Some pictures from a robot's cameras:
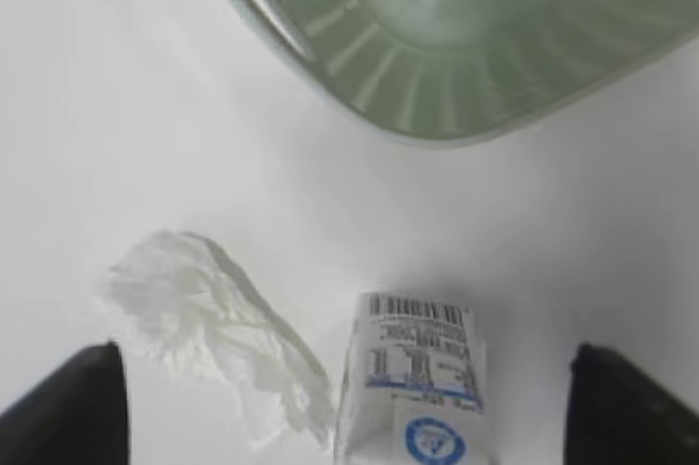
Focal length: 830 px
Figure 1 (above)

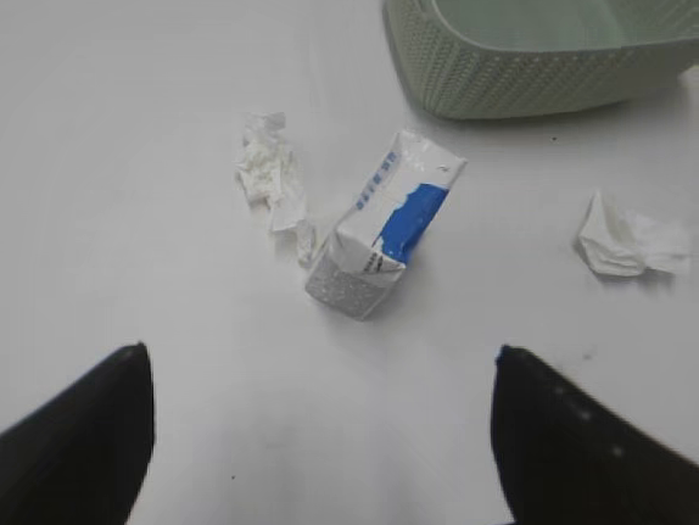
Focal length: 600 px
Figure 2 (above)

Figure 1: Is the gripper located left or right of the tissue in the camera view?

right

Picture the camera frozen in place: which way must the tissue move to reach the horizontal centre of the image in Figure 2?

left

